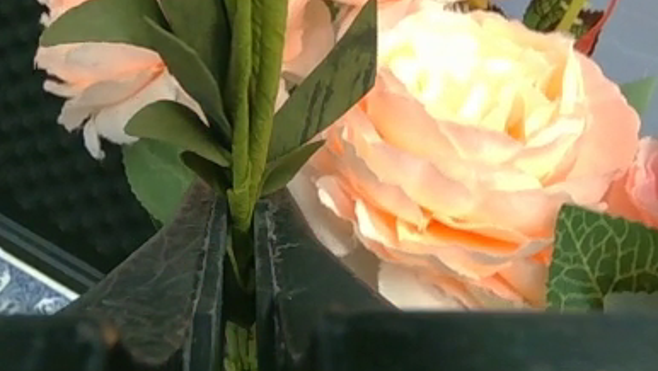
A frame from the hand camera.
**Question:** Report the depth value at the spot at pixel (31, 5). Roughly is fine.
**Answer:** Around 18 inches.

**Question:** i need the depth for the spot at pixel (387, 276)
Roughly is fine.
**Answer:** About 5 inches.

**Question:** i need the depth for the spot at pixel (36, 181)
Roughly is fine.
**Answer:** That's 20 inches.

